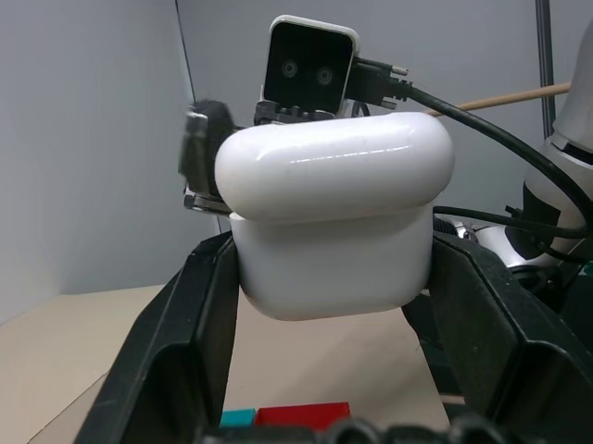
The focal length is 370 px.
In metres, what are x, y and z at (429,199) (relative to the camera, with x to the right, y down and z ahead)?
(0.028, -0.005, 0.076)

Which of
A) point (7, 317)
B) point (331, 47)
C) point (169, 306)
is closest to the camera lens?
point (169, 306)

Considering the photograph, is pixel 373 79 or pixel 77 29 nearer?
pixel 373 79

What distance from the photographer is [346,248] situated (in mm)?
85

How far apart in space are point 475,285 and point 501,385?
1.8cm

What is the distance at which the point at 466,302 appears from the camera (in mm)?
74

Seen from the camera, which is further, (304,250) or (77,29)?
(77,29)

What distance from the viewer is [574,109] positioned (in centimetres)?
23.0

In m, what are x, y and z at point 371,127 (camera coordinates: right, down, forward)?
(0.015, -0.019, 0.073)

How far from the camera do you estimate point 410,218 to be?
83mm

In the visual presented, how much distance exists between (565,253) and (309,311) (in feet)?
0.843

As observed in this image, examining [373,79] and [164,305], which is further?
[373,79]

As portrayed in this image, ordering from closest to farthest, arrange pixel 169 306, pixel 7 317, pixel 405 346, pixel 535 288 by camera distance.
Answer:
1. pixel 169 306
2. pixel 535 288
3. pixel 405 346
4. pixel 7 317

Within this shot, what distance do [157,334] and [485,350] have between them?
0.059 m

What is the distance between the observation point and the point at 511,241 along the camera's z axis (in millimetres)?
290

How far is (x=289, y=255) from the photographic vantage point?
0.282 ft

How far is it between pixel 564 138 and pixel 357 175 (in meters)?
0.240

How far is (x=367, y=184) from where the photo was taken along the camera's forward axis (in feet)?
0.236

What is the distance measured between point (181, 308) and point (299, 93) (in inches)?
5.74

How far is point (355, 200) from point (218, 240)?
36 mm

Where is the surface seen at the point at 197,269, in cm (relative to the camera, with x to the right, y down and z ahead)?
(-2.0, 1.0, 7.6)

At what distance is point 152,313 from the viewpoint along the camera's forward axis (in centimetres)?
6.5

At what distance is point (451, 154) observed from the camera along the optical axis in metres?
0.074
